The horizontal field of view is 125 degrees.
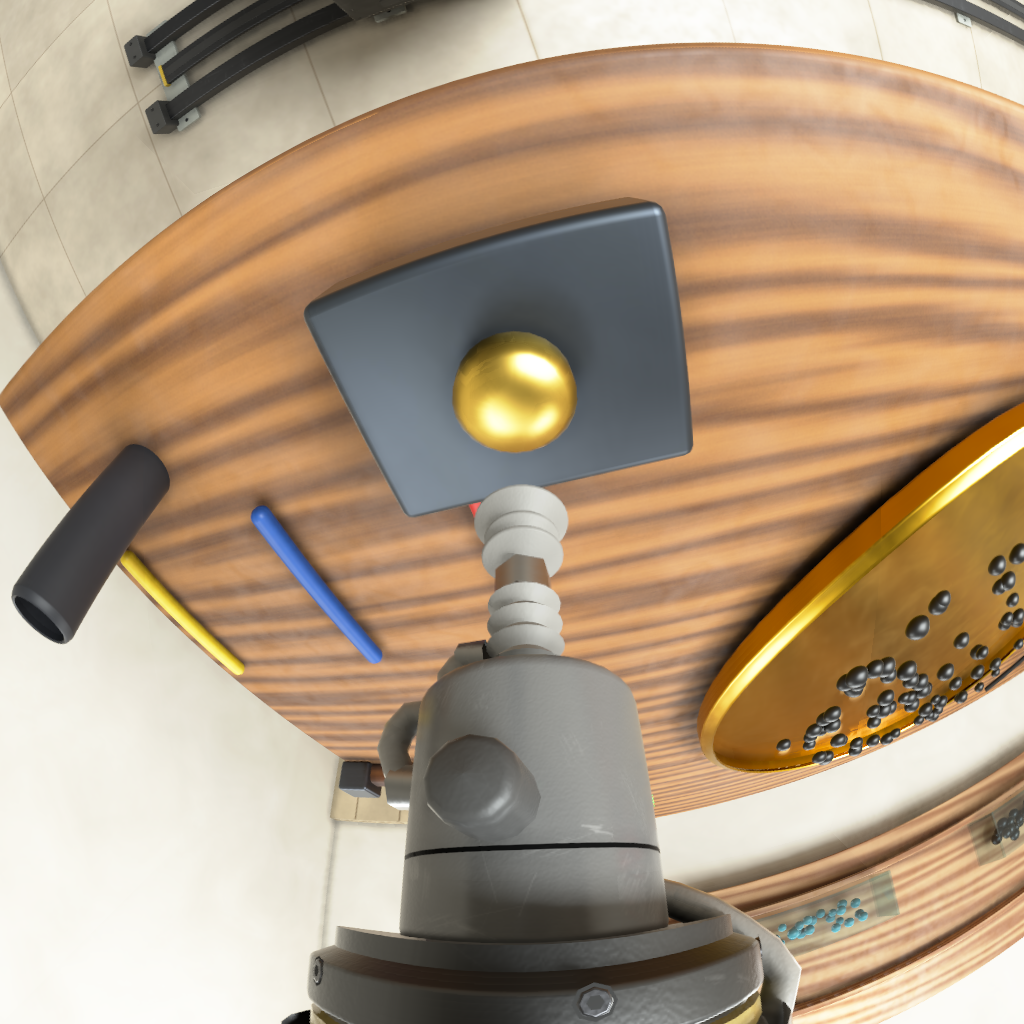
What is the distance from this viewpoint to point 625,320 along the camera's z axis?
0.561 ft

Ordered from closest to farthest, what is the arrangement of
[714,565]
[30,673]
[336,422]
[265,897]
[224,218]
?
[224,218] < [336,422] < [714,565] < [30,673] < [265,897]

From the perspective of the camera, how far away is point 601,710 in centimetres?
6.5

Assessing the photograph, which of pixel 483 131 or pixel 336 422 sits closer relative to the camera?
pixel 483 131

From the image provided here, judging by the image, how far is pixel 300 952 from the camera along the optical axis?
113.3 centimetres

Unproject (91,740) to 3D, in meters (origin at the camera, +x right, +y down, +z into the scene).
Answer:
(-1.144, 0.622, 0.803)

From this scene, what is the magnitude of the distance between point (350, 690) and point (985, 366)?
0.708 metres

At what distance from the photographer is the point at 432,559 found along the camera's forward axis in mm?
352

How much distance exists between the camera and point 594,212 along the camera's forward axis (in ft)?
0.481

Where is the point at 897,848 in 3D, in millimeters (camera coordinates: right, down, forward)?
(1292, 1127, 898)

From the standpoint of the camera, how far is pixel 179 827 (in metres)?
0.967

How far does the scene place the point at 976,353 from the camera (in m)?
0.224

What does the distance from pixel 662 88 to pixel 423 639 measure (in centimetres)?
44.7

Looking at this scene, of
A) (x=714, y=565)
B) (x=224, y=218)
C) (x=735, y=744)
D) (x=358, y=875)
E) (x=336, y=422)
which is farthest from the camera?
(x=358, y=875)

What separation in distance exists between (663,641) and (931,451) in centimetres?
31.2

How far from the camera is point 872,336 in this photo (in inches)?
9.04

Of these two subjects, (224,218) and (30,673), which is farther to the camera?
(30,673)

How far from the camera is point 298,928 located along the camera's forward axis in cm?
119.9

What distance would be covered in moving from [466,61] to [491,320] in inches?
33.39

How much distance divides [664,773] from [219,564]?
2.547 feet

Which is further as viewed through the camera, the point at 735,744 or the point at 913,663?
the point at 735,744

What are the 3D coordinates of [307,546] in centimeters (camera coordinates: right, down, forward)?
(-15.9, 2.7, 34.2)

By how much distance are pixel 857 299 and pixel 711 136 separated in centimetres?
13.6
